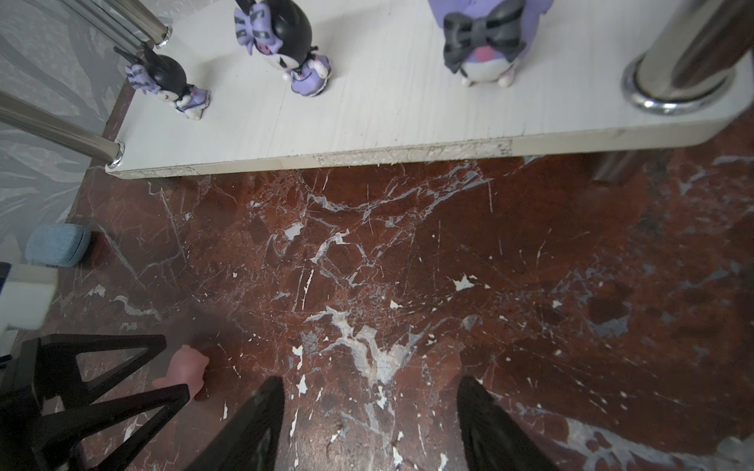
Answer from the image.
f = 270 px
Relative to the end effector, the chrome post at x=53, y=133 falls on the left.
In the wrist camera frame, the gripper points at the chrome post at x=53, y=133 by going up.
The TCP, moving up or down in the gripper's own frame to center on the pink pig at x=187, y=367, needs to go 11.5 centimetres down.
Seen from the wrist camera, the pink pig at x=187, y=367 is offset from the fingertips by 15.7 centimetres left.
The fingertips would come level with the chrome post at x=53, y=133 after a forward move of 21.9 centimetres.
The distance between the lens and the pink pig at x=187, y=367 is 23.6 centimetres.
